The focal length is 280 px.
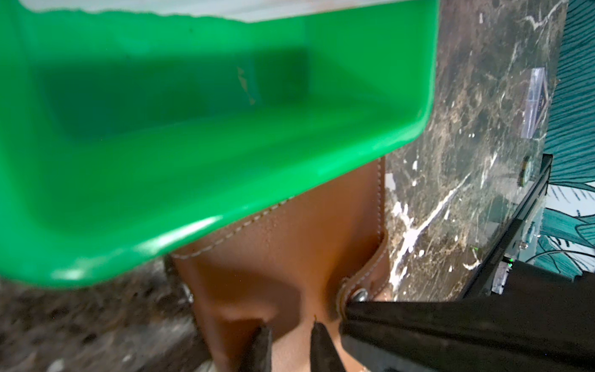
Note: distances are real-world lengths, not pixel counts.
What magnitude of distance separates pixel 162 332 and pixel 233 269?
28 mm

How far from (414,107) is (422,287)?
0.176 m

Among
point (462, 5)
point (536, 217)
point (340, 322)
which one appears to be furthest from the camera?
point (536, 217)

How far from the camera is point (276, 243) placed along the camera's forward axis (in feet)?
0.286

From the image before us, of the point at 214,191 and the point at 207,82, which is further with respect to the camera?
the point at 207,82

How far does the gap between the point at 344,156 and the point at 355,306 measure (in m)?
0.063

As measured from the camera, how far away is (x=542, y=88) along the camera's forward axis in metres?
0.331

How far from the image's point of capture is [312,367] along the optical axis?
0.273 ft

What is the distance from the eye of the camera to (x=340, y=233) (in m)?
0.106

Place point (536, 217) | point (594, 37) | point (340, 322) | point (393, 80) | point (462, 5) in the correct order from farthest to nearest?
point (536, 217) > point (594, 37) > point (462, 5) > point (340, 322) > point (393, 80)

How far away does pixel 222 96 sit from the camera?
3.17 inches

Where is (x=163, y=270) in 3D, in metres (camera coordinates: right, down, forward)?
(-0.038, 0.022, 0.080)

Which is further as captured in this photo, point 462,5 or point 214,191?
point 462,5

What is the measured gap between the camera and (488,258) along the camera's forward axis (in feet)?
1.100

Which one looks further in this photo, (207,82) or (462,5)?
(462,5)

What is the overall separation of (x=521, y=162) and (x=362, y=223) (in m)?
0.364

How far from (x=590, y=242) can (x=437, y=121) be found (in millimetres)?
569

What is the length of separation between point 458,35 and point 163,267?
204 mm

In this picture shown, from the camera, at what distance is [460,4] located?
173mm

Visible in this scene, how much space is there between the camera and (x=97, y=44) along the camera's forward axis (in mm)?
59

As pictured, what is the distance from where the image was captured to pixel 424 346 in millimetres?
85

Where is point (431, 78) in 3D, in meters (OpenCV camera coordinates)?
(0.037, -0.028, 0.080)

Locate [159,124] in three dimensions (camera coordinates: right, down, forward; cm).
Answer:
(-3.5, -1.4, 7.0)
